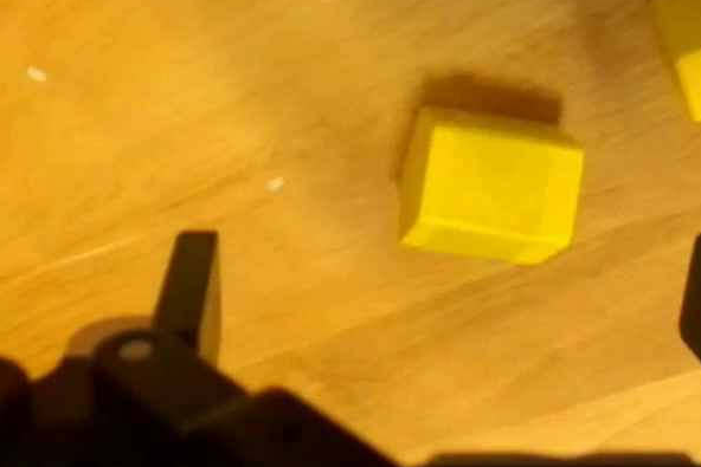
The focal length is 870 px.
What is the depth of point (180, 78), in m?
0.245
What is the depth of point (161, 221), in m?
0.280
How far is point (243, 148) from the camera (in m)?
0.259
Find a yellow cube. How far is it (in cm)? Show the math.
Position in the image: (494, 167)
Edges: (403, 174), (576, 200)
Size in the image = √((576 − 403)² + (200 − 174)²) = 175 px
Real size ≈ 4.5 cm
Depth = focal length × real size ÷ size in the image = 870 × 4.5 ÷ 175 = 22.4 cm
